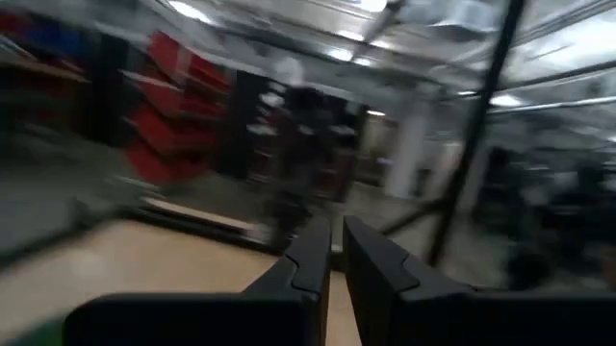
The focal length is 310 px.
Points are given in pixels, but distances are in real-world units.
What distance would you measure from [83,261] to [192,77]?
9.213 feet

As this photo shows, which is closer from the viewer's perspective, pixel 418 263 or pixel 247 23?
pixel 418 263

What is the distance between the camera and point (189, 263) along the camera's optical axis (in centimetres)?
59.5

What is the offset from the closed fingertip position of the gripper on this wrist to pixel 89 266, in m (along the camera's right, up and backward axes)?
(-0.367, -0.128, -0.389)

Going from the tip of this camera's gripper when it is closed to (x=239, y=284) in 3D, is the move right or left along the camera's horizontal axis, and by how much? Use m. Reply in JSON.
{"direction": "left", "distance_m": 0.140}

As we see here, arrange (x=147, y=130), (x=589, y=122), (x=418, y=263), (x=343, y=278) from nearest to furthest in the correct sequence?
(x=418, y=263) < (x=343, y=278) < (x=147, y=130) < (x=589, y=122)

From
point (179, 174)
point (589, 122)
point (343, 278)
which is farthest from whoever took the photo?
point (589, 122)

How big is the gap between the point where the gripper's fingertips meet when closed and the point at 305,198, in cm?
57.0

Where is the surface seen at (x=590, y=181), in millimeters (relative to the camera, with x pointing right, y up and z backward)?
(3185, -60, -3502)

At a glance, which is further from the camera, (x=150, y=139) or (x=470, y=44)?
(x=470, y=44)

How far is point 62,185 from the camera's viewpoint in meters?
2.77

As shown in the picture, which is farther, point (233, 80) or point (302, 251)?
point (233, 80)

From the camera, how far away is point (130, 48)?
416.8cm

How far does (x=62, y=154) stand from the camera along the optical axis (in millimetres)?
3719

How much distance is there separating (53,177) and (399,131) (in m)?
4.36

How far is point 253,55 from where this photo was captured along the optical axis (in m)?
4.39

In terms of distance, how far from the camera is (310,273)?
0.07 meters

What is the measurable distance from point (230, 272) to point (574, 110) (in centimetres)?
480.8

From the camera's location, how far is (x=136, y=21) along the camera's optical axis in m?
4.11

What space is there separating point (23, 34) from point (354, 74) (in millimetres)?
4321

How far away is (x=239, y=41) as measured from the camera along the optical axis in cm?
432.9

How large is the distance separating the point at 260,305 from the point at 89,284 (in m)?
0.55

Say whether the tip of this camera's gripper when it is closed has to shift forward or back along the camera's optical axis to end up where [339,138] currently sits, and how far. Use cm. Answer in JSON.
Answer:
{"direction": "forward", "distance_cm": 41.5}

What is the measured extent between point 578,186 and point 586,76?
1363 mm

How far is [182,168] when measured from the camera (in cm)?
331.5

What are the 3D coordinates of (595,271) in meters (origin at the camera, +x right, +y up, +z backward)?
(3.012, -1.012, -3.260)

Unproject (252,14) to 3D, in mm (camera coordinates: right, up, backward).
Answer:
(-777, 2175, -4180)
